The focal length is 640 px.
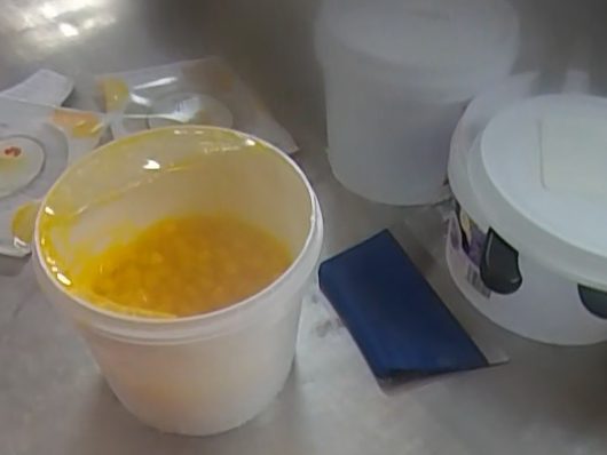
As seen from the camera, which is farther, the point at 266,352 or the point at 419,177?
the point at 419,177

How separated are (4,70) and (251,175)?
0.421 meters

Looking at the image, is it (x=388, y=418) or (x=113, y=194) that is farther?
(x=388, y=418)

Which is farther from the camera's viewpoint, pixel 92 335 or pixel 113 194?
pixel 113 194

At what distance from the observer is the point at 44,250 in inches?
16.87

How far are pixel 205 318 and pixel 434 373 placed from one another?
0.832 ft

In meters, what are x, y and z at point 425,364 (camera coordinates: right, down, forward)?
(0.107, 0.121, 0.565)

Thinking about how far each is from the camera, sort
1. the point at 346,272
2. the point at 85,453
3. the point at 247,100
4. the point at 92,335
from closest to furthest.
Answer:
the point at 92,335 < the point at 85,453 < the point at 346,272 < the point at 247,100

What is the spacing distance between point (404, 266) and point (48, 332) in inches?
12.96

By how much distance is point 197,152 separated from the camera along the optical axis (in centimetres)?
48.5

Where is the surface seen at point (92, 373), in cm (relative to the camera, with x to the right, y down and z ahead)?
(-18.2, 12.6, 55.3)

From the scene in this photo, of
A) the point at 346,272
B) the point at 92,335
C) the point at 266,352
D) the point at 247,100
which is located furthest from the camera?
the point at 247,100

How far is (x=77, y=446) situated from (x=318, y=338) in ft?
0.728

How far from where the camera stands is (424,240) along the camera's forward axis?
67.8 centimetres

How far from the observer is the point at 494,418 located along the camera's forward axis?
0.536 m

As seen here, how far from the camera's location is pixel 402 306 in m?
0.594

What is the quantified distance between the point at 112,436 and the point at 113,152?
0.762 ft

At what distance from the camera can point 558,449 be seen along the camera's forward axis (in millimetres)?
521

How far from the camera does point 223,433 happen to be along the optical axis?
1.732 ft

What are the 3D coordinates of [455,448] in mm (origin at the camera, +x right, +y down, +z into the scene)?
(123, 180, 521)

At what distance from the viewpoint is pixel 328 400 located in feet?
1.797

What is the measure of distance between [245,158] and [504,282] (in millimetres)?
214

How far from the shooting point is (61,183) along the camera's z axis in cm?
45.0
